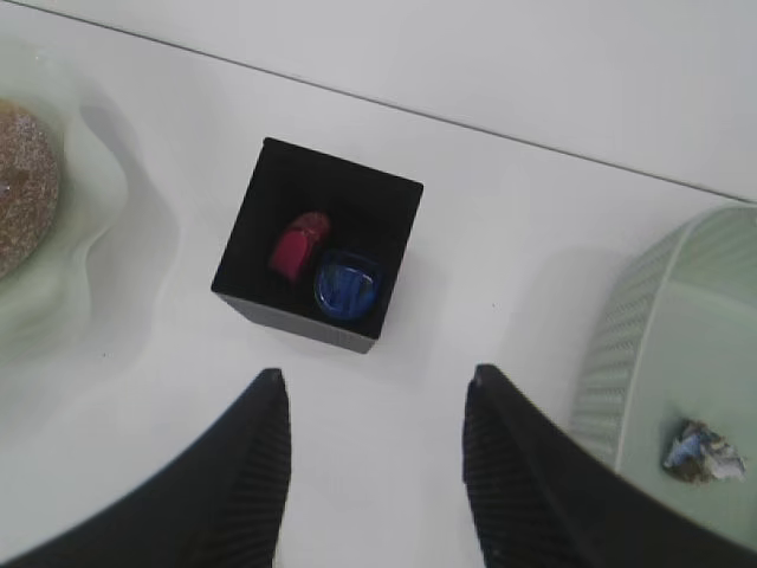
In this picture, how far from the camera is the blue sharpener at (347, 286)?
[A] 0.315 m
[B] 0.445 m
[A]

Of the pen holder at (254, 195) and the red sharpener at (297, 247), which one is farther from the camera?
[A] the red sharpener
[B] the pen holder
[A]

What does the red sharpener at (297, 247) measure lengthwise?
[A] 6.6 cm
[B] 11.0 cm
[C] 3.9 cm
[C]

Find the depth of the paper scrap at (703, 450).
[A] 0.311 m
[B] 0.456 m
[A]

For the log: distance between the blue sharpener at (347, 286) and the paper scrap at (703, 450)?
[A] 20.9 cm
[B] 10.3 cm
[A]

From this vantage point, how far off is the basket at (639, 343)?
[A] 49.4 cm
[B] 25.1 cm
[B]

